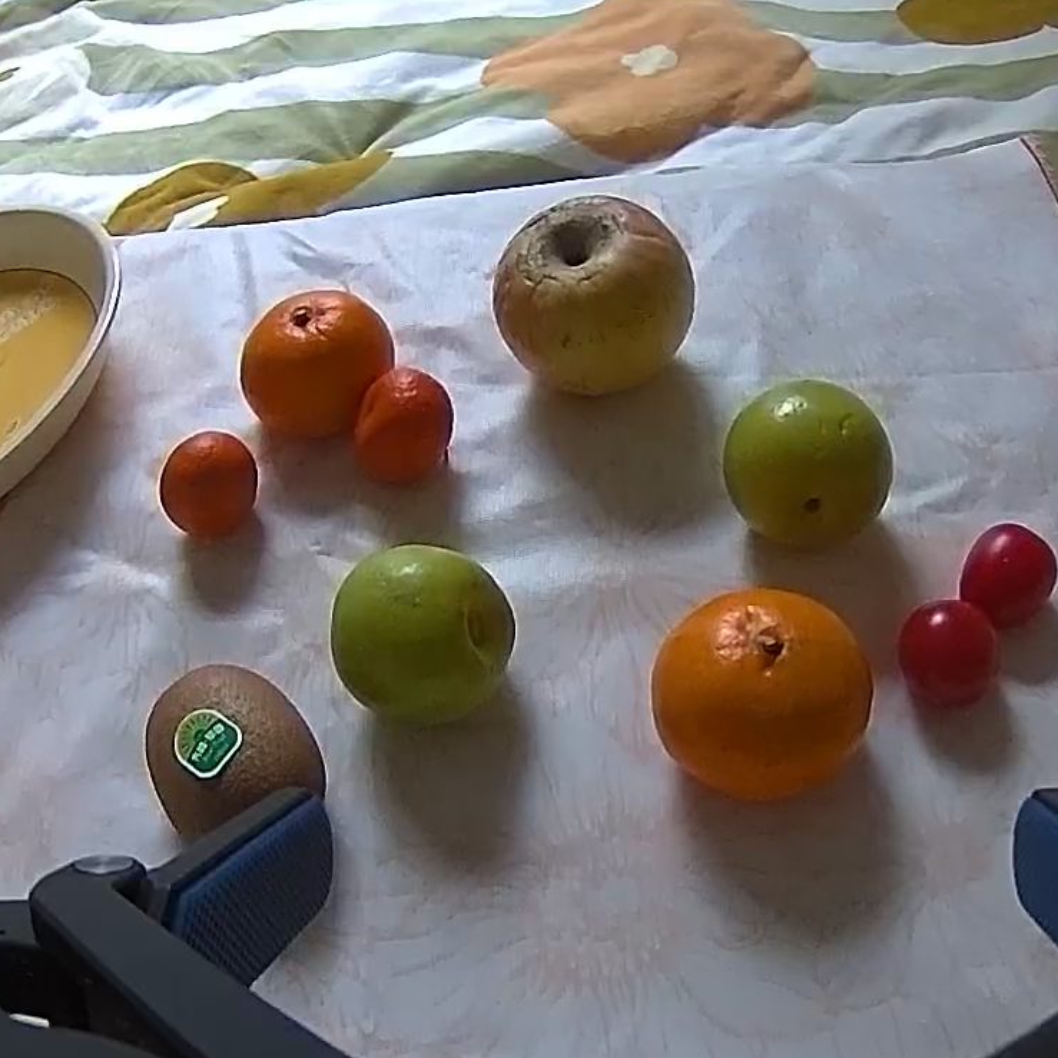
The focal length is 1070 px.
> Test: the large orange at (759, 683) width greater than 5.5 inches? (Y/N)
N.
> How wide is the blemished apple at (424, 626), for grasping purposes? In inches, please. Tell me briefly.
The blemished apple at (424, 626): about 2.1 inches.
> What distance separates the large orange at (759, 683) from the camera? In inches, please. Tell me briefly.
10.9 inches.
> Tell me the distance from the viewpoint to the pale cloth at (544, 909). In inches, please. Answer in a sentence.
The pale cloth at (544, 909) sits about 11.2 inches away.
